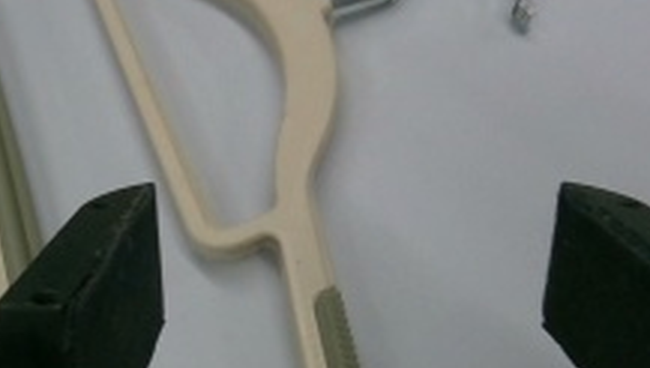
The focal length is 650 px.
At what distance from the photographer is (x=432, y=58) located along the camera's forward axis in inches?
9.19

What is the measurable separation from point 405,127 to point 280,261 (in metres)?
0.064

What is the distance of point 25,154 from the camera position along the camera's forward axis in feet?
0.698

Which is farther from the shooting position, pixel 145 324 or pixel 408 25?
pixel 408 25

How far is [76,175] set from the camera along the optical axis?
0.207 meters

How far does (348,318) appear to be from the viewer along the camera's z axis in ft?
0.589

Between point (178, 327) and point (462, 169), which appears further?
point (462, 169)

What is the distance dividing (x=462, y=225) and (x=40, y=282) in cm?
14.3

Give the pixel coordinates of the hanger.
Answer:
(295, 100)

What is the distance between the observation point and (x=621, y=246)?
86mm

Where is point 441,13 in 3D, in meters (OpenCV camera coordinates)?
(0.044, -0.064, 0.246)

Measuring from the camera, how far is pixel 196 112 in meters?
0.222

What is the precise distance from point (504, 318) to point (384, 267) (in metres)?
0.035

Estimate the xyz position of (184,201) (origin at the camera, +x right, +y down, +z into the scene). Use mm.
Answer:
(-43, 5, 197)

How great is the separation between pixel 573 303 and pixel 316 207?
0.108 meters

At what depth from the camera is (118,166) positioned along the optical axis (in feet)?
0.686

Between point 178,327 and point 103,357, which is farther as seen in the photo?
point 178,327

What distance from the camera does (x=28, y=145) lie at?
0.705 feet
